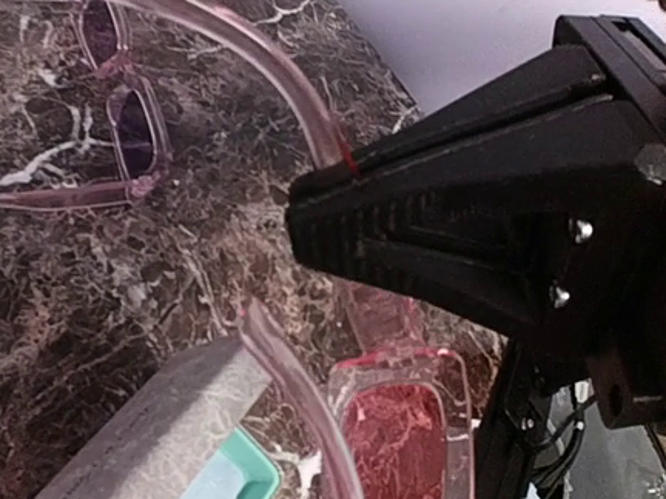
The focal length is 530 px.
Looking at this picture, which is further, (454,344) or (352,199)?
(454,344)

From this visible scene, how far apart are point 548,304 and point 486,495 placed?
319 millimetres

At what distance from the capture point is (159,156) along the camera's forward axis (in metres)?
0.299

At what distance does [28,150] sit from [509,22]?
534mm

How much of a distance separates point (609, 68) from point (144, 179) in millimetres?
247

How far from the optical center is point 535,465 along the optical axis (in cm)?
43.6

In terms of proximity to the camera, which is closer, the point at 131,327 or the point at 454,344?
the point at 131,327

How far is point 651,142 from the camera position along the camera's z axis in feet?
0.276

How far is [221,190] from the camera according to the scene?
1.058ft

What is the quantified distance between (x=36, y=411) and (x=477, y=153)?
19.9cm

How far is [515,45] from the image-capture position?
57.3 cm

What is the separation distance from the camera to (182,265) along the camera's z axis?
0.279 m

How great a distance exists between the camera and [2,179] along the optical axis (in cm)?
22.2

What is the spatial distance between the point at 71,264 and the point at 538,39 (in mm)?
551

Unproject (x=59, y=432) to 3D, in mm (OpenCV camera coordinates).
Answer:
(-117, 77, 196)

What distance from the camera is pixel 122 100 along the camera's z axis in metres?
0.295

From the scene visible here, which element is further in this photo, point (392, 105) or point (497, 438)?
point (392, 105)

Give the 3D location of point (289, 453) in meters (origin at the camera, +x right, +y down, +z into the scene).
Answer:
(-0.024, 0.111, 0.273)

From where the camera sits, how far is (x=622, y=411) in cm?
10.4

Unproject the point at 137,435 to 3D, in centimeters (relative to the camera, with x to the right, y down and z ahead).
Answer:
(-6.3, 6.0, 15.6)

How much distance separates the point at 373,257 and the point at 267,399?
7.18 inches

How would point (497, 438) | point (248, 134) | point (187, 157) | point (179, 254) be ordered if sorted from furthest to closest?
point (497, 438)
point (248, 134)
point (187, 157)
point (179, 254)

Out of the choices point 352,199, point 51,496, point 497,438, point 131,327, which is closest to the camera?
point 352,199
